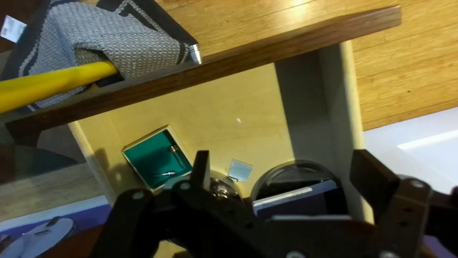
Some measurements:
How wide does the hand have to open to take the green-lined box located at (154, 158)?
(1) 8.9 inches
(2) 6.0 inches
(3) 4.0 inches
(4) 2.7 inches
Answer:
4
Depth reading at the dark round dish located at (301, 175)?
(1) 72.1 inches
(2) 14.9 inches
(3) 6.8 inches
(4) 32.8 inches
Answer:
2
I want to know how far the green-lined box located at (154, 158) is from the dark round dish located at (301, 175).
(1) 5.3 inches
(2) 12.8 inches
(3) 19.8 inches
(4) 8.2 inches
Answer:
4
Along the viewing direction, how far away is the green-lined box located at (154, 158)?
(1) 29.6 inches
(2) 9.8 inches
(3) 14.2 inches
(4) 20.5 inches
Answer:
3
